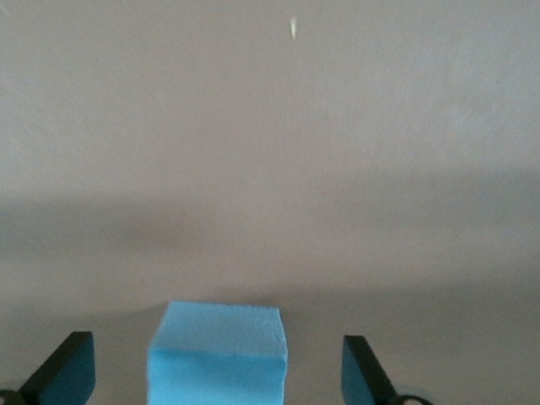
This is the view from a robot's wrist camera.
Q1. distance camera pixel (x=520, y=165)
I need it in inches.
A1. ~8.7 in.

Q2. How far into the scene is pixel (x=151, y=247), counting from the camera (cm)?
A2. ~21.8 cm.

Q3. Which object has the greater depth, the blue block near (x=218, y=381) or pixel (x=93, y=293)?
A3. Pixel (x=93, y=293).

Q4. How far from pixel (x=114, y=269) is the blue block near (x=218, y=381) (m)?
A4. ~0.087 m.

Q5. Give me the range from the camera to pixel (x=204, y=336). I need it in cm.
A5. ~18.3 cm.

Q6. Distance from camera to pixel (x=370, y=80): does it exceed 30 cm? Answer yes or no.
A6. No.

